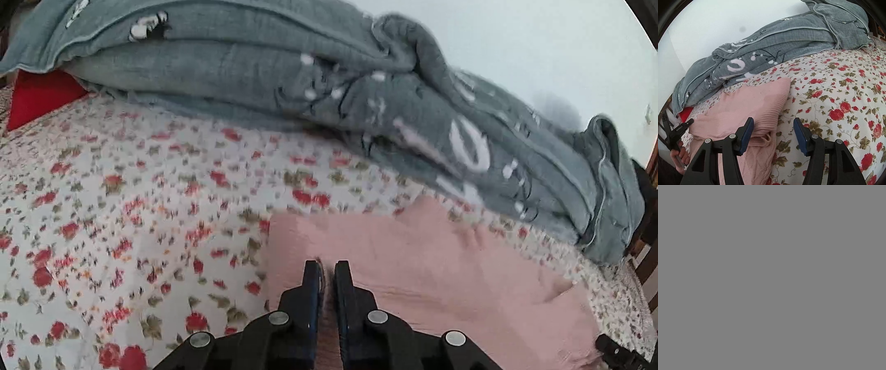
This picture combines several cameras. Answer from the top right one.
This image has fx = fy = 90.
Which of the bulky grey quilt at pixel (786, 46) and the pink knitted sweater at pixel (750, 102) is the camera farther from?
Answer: The bulky grey quilt
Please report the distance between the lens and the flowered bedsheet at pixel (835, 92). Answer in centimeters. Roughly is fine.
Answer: About 13 cm
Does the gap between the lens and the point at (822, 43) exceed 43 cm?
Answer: No
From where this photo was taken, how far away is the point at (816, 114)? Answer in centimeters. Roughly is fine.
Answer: About 12 cm
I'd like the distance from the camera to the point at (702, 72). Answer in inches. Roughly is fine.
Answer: About 16 in
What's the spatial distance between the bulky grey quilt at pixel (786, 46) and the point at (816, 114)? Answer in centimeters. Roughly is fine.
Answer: About 29 cm
